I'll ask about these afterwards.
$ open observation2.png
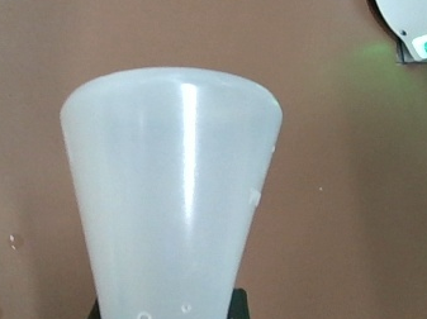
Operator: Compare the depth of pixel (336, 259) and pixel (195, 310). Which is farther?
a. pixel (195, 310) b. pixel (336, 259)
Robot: b
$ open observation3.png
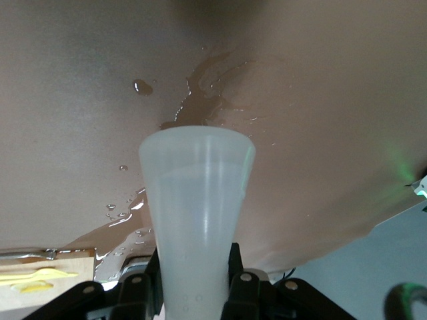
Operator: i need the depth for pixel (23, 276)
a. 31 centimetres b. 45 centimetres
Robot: b
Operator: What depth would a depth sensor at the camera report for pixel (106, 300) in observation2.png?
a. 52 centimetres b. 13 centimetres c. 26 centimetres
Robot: b
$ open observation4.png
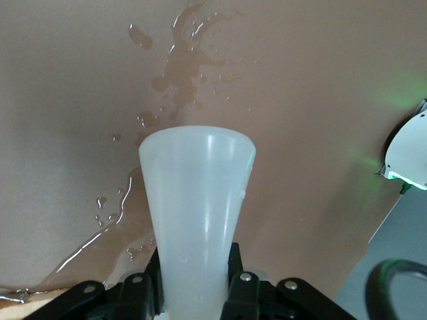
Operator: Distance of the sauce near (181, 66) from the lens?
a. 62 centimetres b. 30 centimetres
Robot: b
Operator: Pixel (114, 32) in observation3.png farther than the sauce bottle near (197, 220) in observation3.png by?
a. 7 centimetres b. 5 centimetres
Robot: b
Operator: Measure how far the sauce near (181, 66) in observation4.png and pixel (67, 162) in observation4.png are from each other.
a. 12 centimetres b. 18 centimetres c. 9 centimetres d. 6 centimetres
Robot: b
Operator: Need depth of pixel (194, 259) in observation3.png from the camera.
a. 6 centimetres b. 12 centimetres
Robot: b
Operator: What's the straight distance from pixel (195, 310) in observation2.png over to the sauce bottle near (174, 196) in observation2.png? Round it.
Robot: 3 centimetres
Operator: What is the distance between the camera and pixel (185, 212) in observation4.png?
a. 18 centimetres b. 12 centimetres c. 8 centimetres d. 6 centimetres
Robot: b
